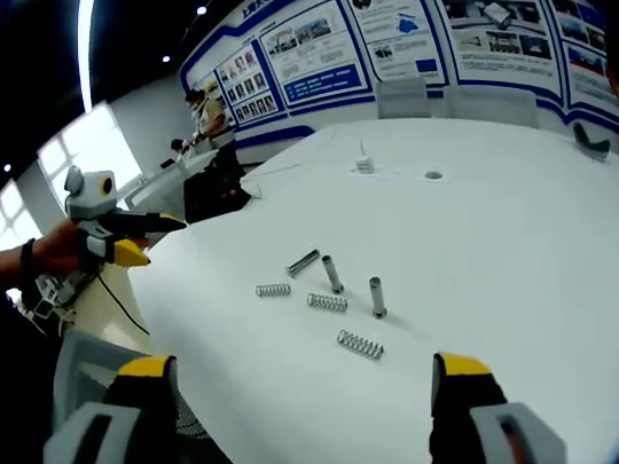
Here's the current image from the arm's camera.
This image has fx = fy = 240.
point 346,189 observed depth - 53 cm
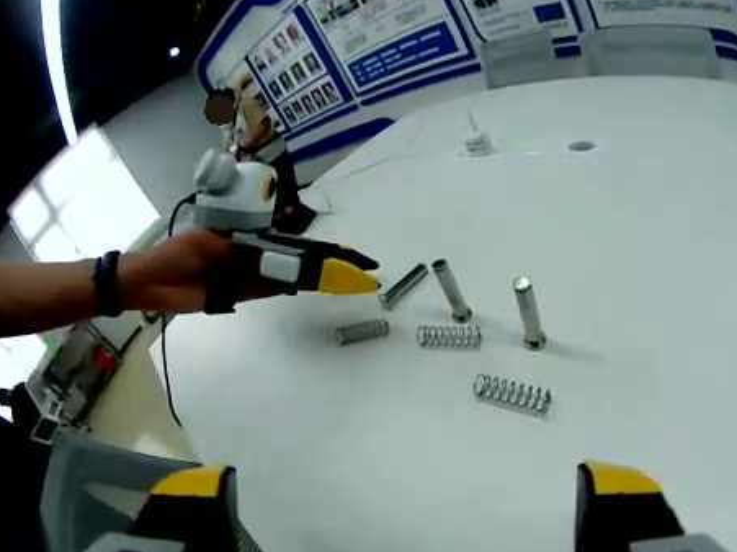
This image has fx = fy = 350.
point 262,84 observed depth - 325 cm
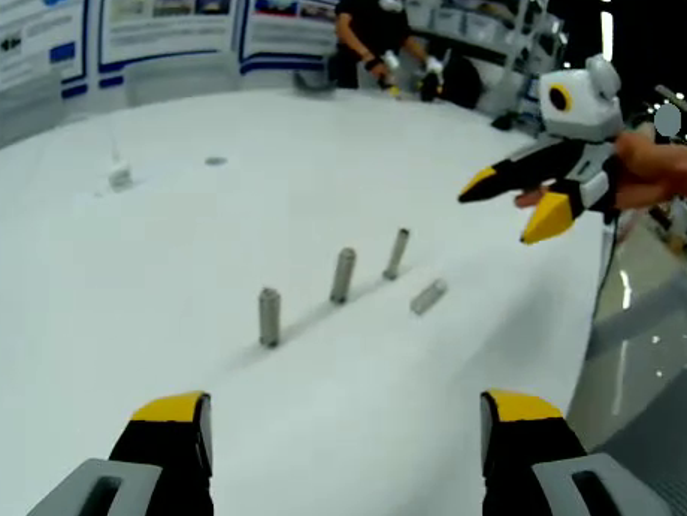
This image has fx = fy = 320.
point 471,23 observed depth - 184 cm
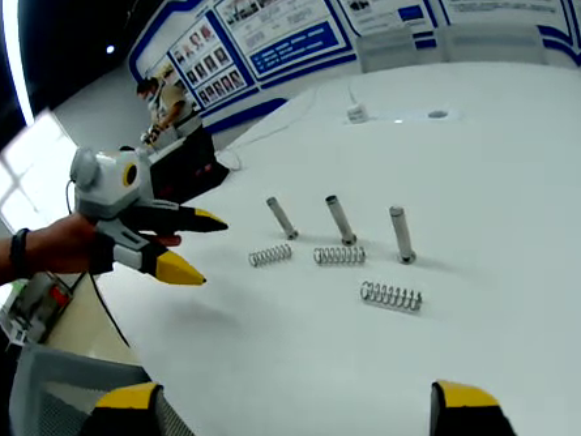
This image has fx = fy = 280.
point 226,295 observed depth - 31 cm
